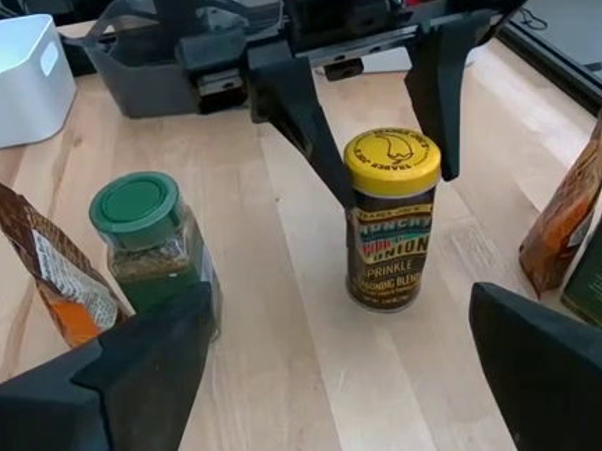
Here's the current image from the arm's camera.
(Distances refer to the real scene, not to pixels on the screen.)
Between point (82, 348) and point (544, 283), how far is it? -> about 27.9 cm
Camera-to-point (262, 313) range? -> about 29.6 cm
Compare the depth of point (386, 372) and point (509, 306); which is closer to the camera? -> point (509, 306)
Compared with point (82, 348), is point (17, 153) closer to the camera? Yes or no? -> no
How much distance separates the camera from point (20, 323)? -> about 30.8 cm
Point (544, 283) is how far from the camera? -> about 28.0 cm
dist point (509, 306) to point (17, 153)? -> about 50.0 cm
